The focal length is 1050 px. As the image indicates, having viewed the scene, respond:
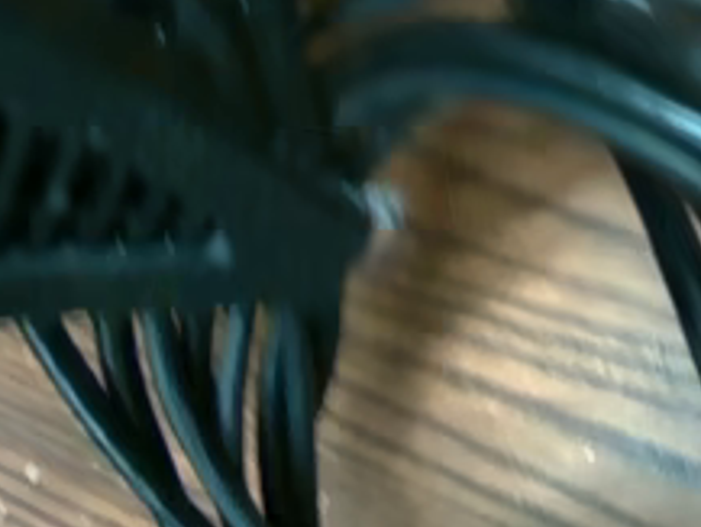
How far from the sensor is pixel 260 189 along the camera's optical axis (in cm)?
11.4

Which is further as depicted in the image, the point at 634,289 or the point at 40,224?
the point at 634,289

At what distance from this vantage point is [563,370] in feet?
0.538

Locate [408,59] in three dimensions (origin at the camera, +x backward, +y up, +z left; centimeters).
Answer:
(-11.7, 2.2, -0.7)

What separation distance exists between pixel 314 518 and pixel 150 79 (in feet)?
0.257

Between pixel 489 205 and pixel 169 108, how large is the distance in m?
0.080

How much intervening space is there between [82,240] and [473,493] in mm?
80

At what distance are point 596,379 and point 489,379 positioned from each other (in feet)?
0.060

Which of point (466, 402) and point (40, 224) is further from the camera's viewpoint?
point (466, 402)

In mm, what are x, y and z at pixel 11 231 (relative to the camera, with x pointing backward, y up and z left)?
(-116, 3, 34)

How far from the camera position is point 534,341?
0.167 meters

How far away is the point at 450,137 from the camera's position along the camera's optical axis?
17.9 centimetres

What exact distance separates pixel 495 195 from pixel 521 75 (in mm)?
62

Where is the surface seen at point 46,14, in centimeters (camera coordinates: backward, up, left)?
(-9.7, 2.1, 2.6)

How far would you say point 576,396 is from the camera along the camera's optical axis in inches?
6.40

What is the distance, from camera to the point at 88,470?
210mm

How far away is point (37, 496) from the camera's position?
216 millimetres

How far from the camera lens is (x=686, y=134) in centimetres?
10.7

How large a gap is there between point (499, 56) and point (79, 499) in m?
0.136

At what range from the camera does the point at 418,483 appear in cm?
17.5
